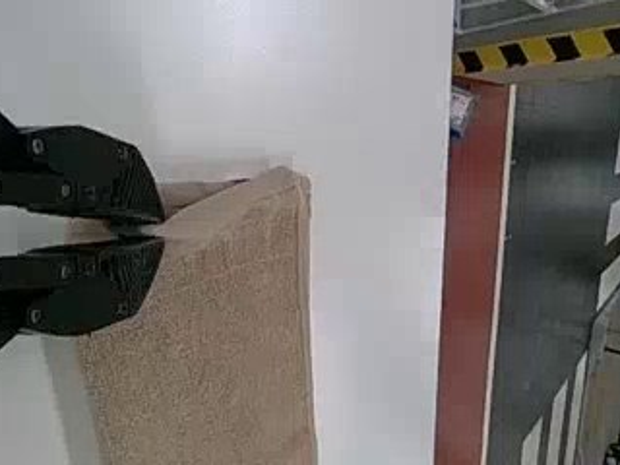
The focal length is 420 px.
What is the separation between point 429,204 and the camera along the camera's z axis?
452 mm

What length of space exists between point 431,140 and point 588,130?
478.7 cm

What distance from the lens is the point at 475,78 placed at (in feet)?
7.844

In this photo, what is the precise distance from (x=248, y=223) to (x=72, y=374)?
0.128 meters

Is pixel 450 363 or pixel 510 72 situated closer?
pixel 510 72

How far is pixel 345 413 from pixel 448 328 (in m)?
2.452

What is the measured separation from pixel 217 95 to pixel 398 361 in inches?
13.24

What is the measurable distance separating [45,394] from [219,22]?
0.754 feet

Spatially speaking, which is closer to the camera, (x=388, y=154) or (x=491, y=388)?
(x=388, y=154)

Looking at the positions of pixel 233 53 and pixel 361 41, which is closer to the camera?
pixel 233 53

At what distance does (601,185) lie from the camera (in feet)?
16.619

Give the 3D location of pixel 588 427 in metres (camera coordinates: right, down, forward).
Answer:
(4.061, 2.848, 6.136)

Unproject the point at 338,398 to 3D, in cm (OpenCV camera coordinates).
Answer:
(2.6, 15.5, 39.4)

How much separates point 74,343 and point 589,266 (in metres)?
6.130

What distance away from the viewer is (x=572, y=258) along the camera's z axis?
4487 mm

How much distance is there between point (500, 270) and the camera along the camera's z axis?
3062 millimetres

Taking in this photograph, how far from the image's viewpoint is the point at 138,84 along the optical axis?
223 millimetres

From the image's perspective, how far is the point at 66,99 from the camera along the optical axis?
200mm

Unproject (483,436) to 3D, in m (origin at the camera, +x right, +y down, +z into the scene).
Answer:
(1.352, 1.596, 3.274)

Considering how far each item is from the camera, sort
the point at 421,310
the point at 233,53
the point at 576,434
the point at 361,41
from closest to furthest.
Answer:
the point at 233,53 → the point at 361,41 → the point at 421,310 → the point at 576,434

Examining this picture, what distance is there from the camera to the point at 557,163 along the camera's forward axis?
369.1 centimetres

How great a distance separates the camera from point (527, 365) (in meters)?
3.855

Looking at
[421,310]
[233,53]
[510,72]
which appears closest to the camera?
[233,53]
